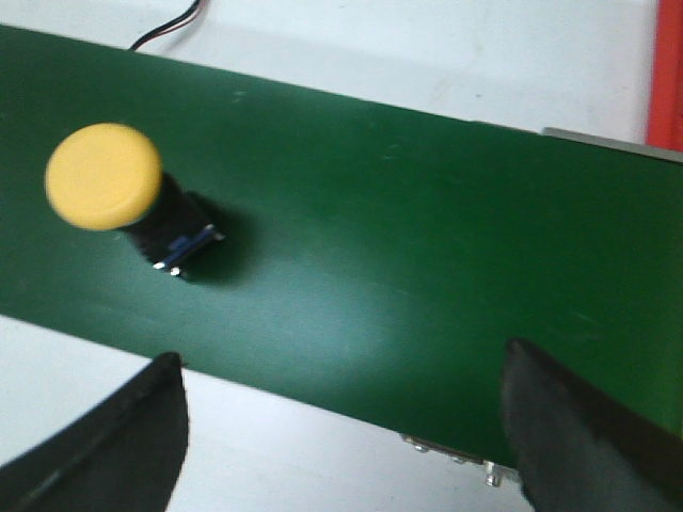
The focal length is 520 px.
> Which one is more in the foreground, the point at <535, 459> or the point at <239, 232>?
point at <535, 459>
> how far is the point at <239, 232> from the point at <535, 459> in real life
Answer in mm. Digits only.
175
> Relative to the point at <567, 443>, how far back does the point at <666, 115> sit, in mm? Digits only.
207
